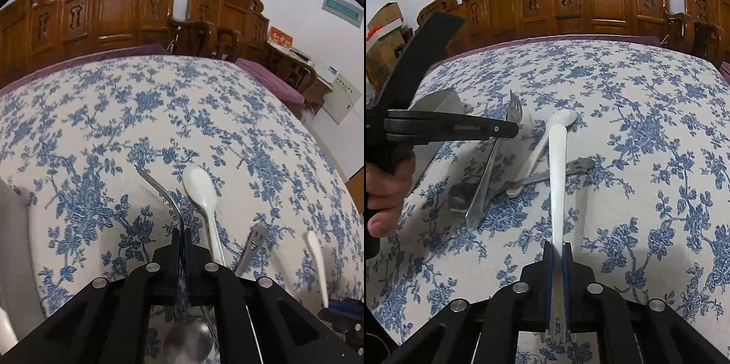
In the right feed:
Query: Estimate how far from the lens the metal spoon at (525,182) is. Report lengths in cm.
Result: Approx. 21.0 cm.
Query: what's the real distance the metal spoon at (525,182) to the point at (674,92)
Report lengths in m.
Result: Approx. 0.303 m.
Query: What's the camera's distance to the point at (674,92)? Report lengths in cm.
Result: Approx. 27.8 cm.
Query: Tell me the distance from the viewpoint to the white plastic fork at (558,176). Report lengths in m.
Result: Approx. 0.143 m.
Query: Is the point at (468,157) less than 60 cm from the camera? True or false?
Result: True.
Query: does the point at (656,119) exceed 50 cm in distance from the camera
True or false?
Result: False.
